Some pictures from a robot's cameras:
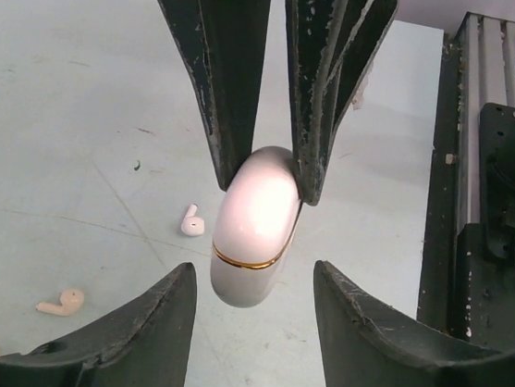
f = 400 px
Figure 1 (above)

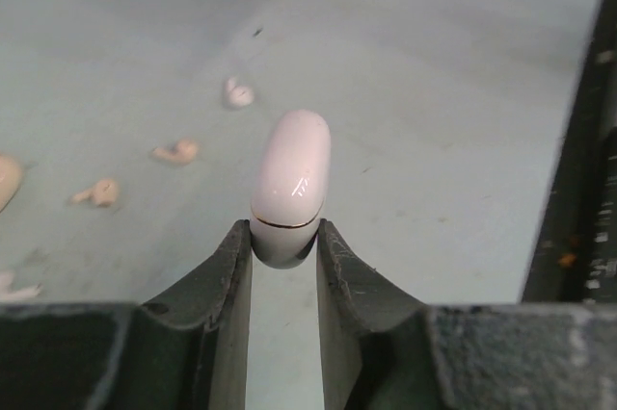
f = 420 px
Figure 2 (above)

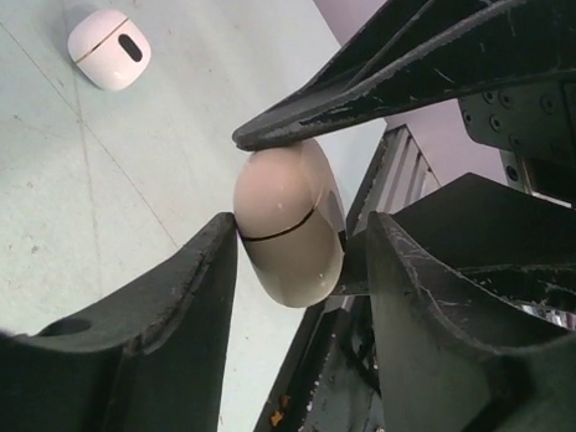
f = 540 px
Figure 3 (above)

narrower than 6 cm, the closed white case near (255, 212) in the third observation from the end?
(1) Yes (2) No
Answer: 1
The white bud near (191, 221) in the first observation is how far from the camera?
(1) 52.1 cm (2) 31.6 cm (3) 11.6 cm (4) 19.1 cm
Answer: 2
